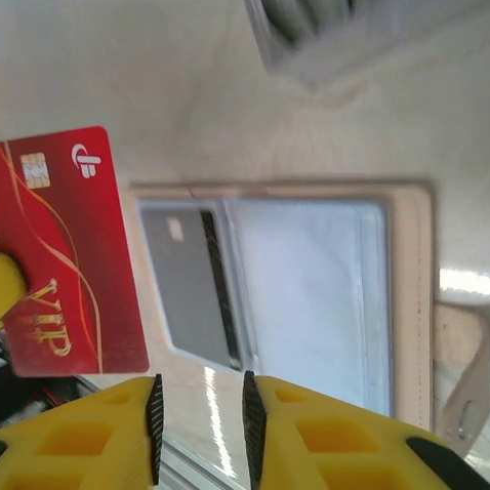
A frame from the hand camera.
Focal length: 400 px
Someone meant to say 'the left one' of the red card near (57, 254) and the grey card near (180, 284), as the camera sees them, but said 'the right one' by mistake. Which did they intend, the grey card near (180, 284) or the red card near (57, 254)?

The red card.

Suppose a gust pushed the red card near (57, 254) leftward in the camera's view. Would that bring it nearer to the grey card near (180, 284) side to side?

No.

